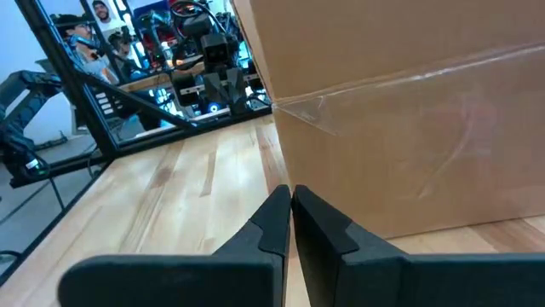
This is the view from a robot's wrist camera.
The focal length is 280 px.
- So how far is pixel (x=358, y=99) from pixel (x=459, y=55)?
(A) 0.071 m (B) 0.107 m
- A
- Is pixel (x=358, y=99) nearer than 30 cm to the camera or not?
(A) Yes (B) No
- A
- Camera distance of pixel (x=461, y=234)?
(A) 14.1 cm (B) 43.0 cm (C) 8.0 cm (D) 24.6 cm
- D
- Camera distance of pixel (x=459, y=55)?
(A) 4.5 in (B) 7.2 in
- B
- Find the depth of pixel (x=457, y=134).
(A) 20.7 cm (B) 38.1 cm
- A
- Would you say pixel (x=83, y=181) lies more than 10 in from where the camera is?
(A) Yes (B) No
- A
